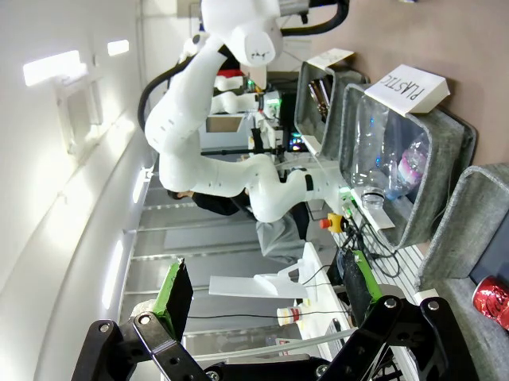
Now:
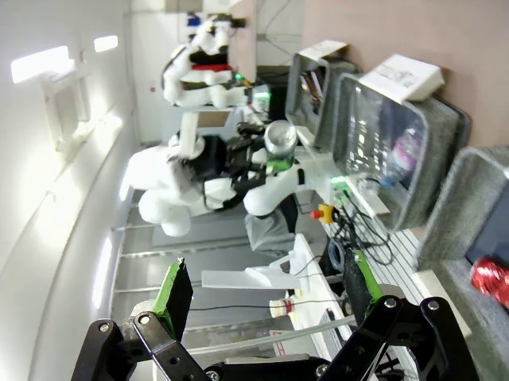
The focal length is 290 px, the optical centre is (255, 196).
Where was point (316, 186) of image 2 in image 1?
[324, 195]
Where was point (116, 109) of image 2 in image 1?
[129, 113]
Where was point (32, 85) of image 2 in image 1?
[44, 88]
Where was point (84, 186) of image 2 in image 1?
[96, 189]
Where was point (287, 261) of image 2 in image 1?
[296, 269]
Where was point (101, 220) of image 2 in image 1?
[112, 223]
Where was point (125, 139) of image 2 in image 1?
[137, 142]
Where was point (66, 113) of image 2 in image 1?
[78, 116]
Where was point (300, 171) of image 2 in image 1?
[307, 176]
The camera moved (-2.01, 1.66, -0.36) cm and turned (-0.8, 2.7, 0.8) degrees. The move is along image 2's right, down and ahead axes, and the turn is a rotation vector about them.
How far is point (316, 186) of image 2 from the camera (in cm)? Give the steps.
Match in image 1: (324, 195)
Lens distortion: small
Without the rotation = (324, 195) rotated by (0.8, -2.7, -0.8) degrees = (310, 190)
Shift in x = 310 - 316 = -6 px, too small to triangulate
Estimated depth ≈ 101.3 cm
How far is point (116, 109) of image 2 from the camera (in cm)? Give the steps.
Match in image 1: (129, 113)
Lens distortion: too large to triangulate
Estimated depth ≈ 399.9 cm
